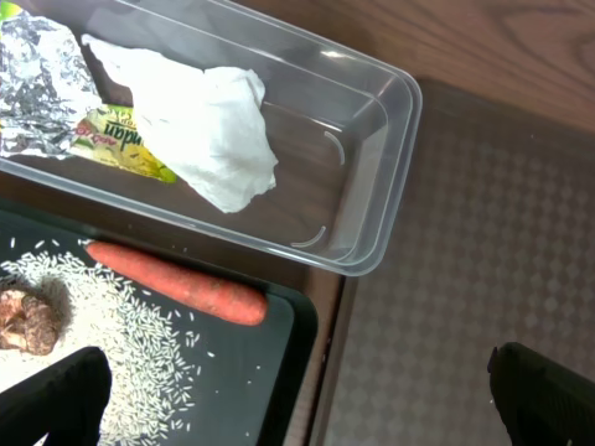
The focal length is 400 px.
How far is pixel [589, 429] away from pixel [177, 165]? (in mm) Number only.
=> 277
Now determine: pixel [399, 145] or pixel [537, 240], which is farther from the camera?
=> pixel [537, 240]
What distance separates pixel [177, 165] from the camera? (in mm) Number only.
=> 294
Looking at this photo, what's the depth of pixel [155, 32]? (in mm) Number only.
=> 298
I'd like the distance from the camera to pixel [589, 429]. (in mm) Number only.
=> 64
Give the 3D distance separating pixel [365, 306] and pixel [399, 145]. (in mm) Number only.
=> 139
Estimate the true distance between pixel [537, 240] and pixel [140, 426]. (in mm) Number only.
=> 362
